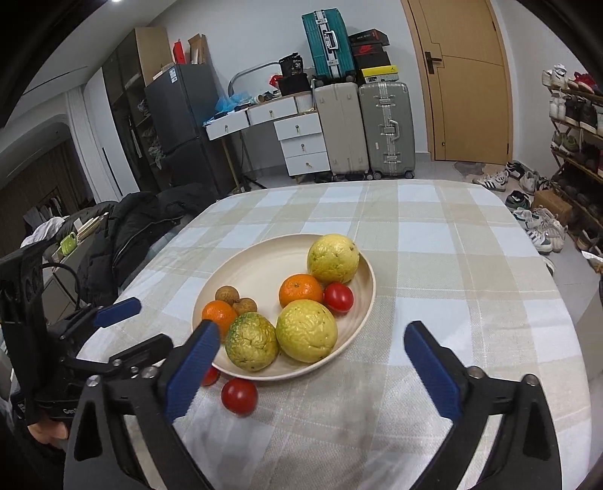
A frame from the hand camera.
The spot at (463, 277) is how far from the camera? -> 23.3 centimeters
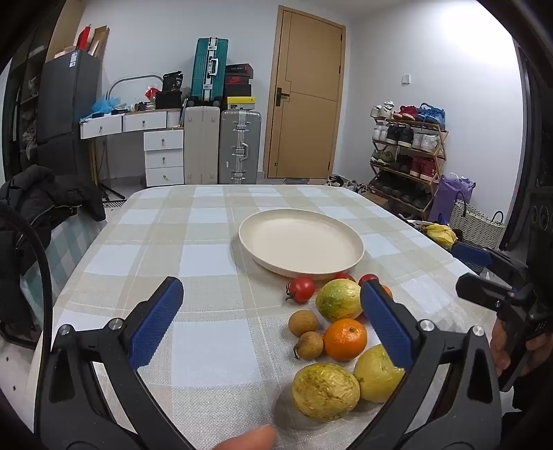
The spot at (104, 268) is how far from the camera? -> 27.1 centimeters
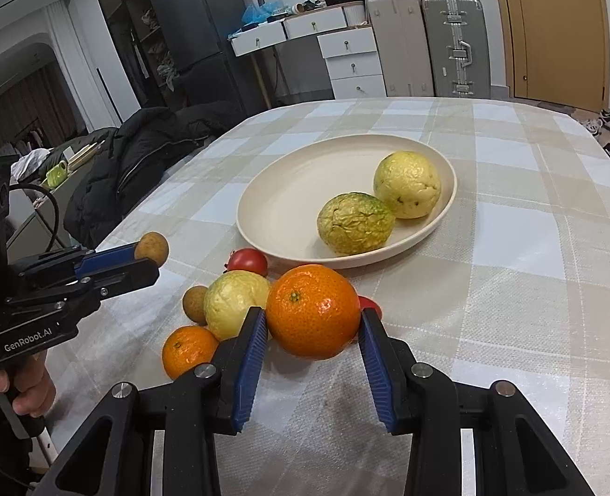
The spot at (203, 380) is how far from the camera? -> 7.3 centimeters
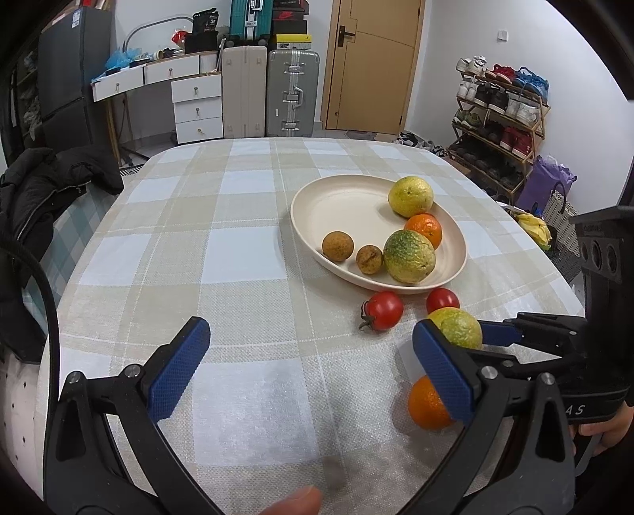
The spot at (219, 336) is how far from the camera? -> 19.7 centimeters
